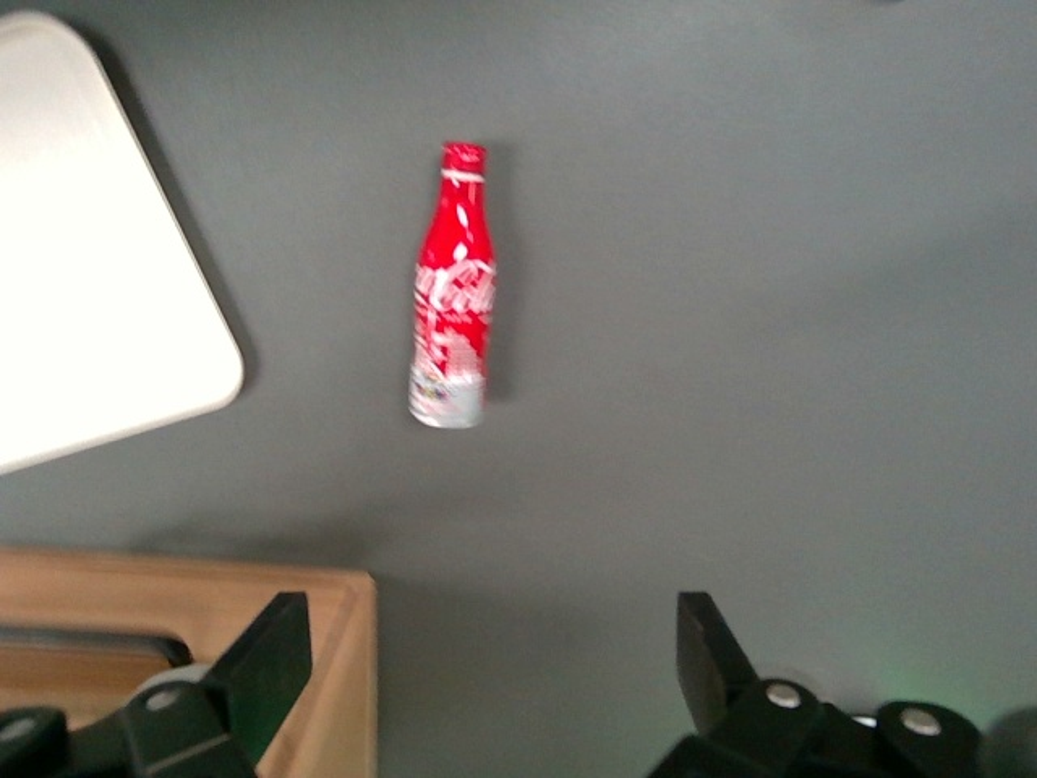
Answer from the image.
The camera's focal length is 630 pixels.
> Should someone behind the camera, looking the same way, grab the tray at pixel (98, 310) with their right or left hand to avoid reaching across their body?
Left.
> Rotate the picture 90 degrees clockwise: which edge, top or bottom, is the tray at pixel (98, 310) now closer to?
Top.
